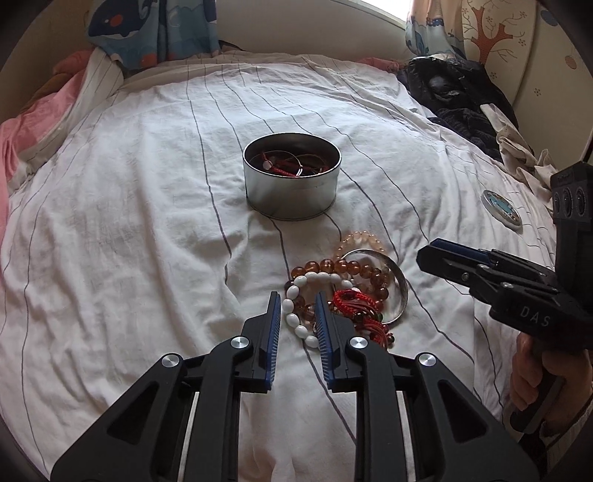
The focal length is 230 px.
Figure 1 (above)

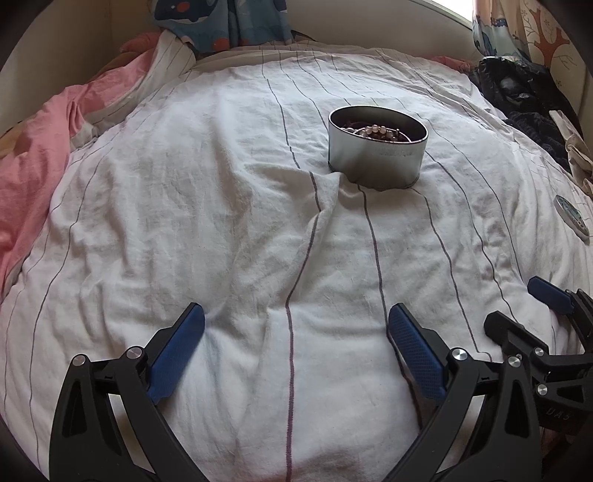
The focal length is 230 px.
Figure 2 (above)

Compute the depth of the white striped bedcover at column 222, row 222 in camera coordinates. approx. 14.0 centimetres
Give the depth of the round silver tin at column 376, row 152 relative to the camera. approx. 16.6 centimetres
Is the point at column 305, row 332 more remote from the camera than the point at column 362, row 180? no
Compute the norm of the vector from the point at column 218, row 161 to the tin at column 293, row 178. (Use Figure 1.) approx. 12.9 centimetres
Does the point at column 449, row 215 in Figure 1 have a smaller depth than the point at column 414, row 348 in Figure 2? no
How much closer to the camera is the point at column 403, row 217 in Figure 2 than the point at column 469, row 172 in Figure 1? 19.8 centimetres
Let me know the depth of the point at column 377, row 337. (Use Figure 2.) approx. 10.6 centimetres
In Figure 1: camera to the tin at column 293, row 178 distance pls approx. 18.5 centimetres
